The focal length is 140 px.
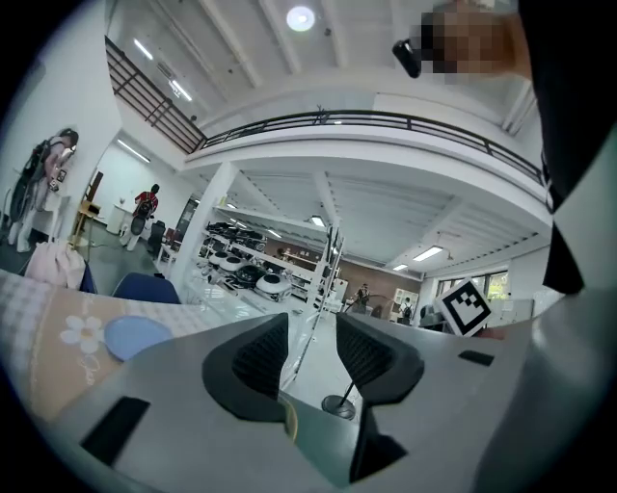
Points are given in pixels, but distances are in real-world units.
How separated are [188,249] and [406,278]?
6.604 meters

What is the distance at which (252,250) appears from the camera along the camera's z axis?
4.897ft

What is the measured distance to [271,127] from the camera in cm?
248.9

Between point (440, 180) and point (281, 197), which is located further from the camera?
point (281, 197)

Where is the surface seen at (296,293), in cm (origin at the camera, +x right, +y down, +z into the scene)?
(-63.9, 219.5, 635.0)

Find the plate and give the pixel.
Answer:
(135,335)

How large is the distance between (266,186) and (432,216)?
11.333 feet

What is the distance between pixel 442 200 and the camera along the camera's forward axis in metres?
1.623

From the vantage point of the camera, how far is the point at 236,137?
284.4 cm

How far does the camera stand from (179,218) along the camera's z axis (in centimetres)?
415.1

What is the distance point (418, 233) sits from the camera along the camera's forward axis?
8.876ft

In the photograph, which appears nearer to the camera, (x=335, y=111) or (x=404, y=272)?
(x=335, y=111)

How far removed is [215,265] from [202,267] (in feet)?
0.594

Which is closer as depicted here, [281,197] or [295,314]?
[295,314]

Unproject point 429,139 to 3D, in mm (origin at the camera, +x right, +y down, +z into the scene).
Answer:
(1275, -1138, 1090)

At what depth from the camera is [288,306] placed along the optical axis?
1417mm

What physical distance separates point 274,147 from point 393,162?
155.8 centimetres

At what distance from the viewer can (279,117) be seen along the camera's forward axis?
2414mm
